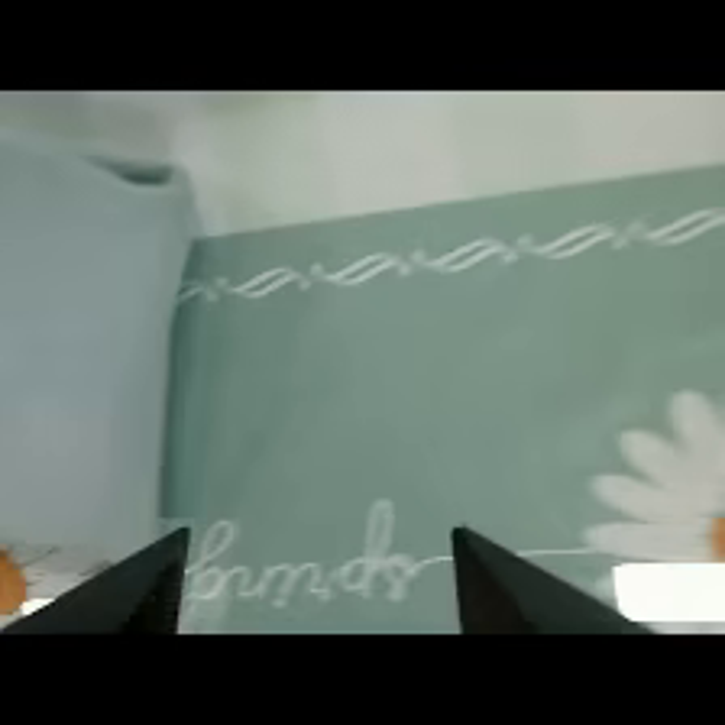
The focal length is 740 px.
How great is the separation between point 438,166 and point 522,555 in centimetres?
15.4

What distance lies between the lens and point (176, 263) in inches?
11.16

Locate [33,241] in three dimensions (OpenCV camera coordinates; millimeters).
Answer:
(-108, -62, 287)

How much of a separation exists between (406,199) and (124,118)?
0.106 m

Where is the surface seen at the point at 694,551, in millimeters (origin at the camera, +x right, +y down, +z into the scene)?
(146, 57, 287)

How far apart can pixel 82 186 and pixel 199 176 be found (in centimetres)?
4.5

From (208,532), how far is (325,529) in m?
0.050

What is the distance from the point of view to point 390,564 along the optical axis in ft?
1.010

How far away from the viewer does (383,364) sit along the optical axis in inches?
11.22

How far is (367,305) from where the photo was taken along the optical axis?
0.280 meters

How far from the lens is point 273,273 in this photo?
0.281 metres

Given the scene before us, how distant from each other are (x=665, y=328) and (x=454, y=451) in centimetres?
8.8

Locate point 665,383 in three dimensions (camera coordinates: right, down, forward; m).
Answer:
(0.129, -0.007, 0.273)

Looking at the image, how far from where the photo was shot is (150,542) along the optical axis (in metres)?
0.321

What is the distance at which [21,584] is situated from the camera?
1.100 feet

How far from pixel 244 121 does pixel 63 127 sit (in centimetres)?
6.7

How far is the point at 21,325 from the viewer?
0.977 feet

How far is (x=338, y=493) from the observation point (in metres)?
0.302
